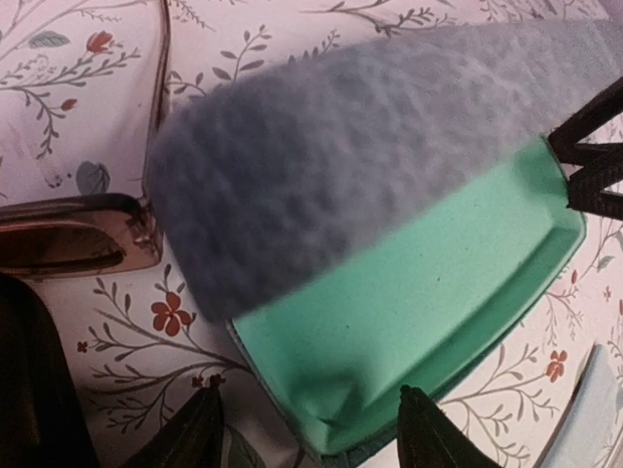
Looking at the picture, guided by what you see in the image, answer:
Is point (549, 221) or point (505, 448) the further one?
point (549, 221)

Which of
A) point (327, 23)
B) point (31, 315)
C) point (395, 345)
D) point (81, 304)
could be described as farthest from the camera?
point (327, 23)

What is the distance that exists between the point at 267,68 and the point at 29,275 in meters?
0.112

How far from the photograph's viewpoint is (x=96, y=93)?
10.2cm

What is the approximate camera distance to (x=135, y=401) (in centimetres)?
8.9

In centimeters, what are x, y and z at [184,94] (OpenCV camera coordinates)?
(-4.6, -5.0, 11.0)

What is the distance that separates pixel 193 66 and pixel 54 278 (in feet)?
0.293

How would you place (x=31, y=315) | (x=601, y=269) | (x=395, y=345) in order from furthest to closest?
(x=601, y=269), (x=395, y=345), (x=31, y=315)

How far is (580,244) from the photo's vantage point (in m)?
0.131

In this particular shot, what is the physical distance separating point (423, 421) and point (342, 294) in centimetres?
4.8

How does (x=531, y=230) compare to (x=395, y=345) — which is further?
(x=531, y=230)

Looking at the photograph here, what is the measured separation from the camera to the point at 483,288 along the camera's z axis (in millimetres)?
126

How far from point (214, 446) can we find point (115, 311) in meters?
0.051

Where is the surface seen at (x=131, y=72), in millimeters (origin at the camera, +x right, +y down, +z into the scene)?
(-67, -60, 106)

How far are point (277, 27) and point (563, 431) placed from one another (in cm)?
24.2

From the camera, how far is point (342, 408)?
0.102 meters

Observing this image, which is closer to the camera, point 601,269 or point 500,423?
point 500,423

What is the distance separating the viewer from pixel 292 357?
0.102 m

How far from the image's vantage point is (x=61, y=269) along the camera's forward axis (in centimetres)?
8.4

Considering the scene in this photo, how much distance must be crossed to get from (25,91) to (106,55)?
0.036m

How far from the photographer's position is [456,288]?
4.81 inches

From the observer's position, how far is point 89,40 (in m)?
0.104

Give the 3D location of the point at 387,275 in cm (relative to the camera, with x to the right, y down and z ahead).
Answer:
(2.6, 1.4, 11.6)
